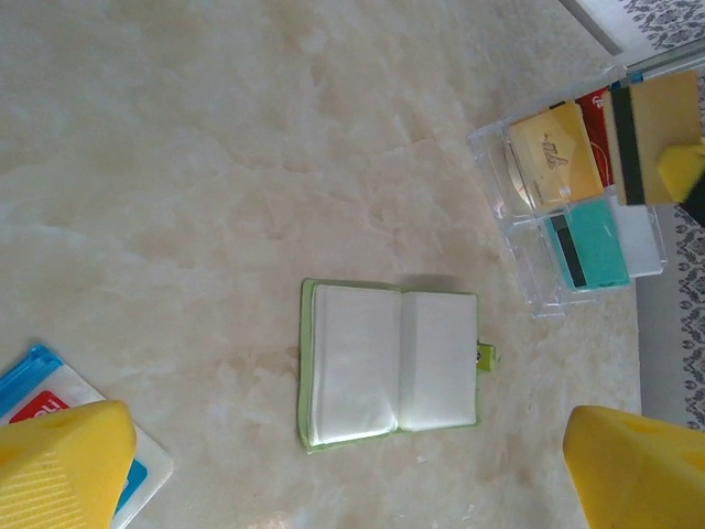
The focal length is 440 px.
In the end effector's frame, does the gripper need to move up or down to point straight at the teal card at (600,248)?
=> down
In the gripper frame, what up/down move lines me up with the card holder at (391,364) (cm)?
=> down 11.7 centimetres
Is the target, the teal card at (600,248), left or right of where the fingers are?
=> right
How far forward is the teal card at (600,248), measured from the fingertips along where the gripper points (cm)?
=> 30.9 centimetres
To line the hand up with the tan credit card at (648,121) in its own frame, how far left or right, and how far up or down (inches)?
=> right 8.1 inches, up 1.3 inches
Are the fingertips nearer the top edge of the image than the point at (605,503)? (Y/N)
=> Y
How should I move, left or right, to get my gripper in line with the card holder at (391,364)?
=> right
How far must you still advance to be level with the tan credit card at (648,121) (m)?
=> 0.240 metres
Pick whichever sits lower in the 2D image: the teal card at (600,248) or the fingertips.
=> the fingertips
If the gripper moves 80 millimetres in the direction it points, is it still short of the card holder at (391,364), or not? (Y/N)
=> Y
